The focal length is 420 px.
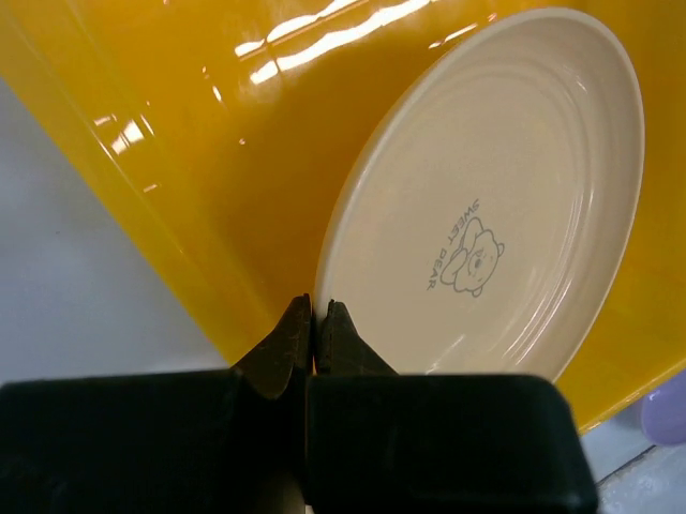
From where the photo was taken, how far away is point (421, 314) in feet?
0.664

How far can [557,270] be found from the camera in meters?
0.243

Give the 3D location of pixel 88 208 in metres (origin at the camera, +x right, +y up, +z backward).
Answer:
(-0.106, 0.020, -0.171)

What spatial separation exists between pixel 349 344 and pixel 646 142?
0.731 feet

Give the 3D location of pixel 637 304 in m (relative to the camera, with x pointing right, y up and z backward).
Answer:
(0.202, -0.033, -0.290)

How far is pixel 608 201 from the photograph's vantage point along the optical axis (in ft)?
0.754

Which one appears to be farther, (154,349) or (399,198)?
(154,349)

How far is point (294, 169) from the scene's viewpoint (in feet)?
0.626

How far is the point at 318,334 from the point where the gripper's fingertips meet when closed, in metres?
0.035

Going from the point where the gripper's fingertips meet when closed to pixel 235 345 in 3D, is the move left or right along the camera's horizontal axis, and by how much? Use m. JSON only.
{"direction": "left", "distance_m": 0.034}

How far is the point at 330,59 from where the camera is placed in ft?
0.580

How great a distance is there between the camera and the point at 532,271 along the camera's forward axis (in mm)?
237

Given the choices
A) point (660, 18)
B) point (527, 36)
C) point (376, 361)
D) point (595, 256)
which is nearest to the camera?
point (376, 361)

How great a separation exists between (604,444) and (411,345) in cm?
30.7

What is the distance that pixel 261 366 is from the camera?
0.086m

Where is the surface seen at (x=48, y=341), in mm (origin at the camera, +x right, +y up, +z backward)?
(-134, -38, -187)

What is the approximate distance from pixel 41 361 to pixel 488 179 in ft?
0.731

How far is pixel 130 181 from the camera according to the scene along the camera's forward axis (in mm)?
122

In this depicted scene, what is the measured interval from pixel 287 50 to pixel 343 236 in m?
0.090

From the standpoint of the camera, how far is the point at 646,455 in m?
0.425

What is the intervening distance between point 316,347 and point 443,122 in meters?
0.114

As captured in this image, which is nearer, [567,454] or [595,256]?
[567,454]

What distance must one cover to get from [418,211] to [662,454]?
1.474ft

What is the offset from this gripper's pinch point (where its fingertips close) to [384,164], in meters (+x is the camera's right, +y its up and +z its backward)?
(0.021, 0.054, -0.013)

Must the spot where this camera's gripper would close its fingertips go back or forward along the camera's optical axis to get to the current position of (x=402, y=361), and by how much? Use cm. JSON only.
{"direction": "forward", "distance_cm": 5.3}

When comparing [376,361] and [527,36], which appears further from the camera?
[527,36]

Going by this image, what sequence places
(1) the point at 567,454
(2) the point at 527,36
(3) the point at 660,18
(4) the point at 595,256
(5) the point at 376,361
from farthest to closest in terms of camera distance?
(4) the point at 595,256 > (3) the point at 660,18 > (2) the point at 527,36 > (5) the point at 376,361 > (1) the point at 567,454
